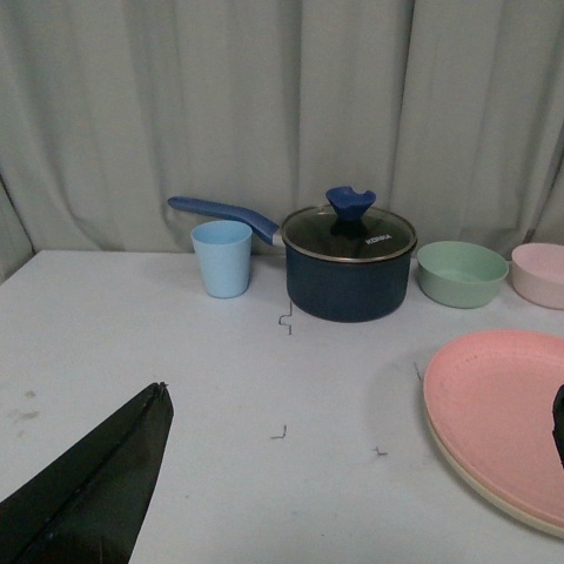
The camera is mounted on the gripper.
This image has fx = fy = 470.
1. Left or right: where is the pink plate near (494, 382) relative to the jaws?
Right.
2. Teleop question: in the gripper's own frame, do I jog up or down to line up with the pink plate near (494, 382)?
Down.
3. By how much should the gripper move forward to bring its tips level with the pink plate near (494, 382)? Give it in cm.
About 28.1 centimetres.
